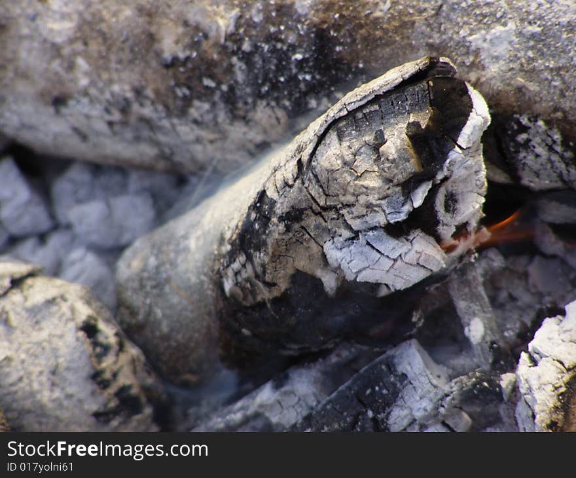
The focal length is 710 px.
**Question:** Depth of the burning log at pixel (x=316, y=227) from the viewer? In inches, please.
**Answer:** The depth is 10.7 in.

**Question:** So how far is the small flame at pixel (x=492, y=235) from the burning log at pixel (x=316, y=227)? In inches, please.
**Answer:** That's roughly 3.5 in.

**Question:** Depth of the small flame at pixel (x=492, y=235) from the viewer? In inches, please.
**Answer:** Roughly 12.3 in.

**Question:** How far is the spot at (x=148, y=23) from me, looking through this camera? In inches, please.
**Answer:** Depth: 13.9 in.

